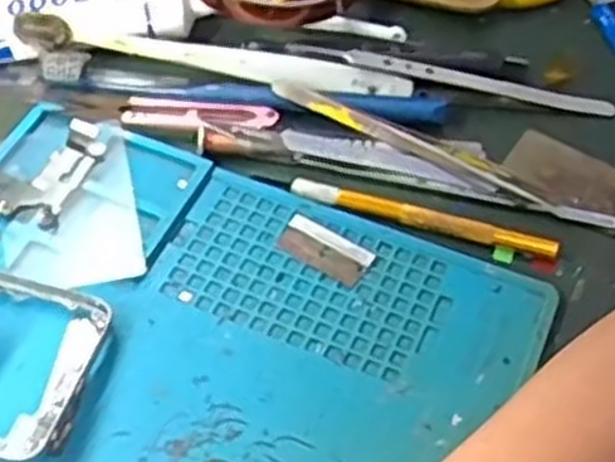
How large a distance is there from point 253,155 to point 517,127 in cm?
12.6

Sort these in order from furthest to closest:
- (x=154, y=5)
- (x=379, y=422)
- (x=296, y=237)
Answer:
(x=154, y=5) → (x=296, y=237) → (x=379, y=422)

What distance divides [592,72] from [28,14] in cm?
27.0

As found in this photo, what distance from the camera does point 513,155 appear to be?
439 mm

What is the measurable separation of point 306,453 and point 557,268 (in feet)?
0.445

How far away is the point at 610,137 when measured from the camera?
44.6 centimetres

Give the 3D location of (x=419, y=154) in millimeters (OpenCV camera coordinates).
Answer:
(50, -34, 428)

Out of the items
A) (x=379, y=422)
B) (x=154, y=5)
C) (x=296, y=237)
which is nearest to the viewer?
(x=379, y=422)

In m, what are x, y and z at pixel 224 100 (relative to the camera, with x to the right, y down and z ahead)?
(-0.038, -0.060, 0.449)

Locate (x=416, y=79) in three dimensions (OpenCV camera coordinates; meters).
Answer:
(0.052, -0.071, 0.453)

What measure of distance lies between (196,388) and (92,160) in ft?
0.391

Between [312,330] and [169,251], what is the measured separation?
0.231 ft

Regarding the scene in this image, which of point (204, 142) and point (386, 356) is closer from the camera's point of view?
point (386, 356)

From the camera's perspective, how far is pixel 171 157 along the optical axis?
43.0 cm

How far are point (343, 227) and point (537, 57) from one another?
0.471 ft

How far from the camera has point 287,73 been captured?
45.3 cm

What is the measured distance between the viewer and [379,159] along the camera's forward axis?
1.409ft

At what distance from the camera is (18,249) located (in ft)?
1.298

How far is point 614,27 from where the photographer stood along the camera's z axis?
49.7cm

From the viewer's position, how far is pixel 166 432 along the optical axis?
35.1 cm

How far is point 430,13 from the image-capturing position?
19.36 inches

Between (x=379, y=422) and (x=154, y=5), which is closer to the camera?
(x=379, y=422)
